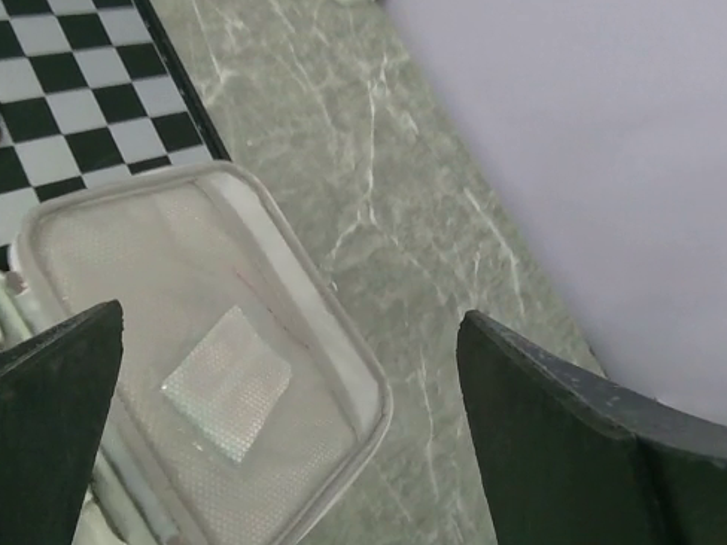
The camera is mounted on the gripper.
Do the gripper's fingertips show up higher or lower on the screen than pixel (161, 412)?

Higher

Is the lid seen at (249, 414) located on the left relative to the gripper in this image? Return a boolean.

True

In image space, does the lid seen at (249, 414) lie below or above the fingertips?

Below

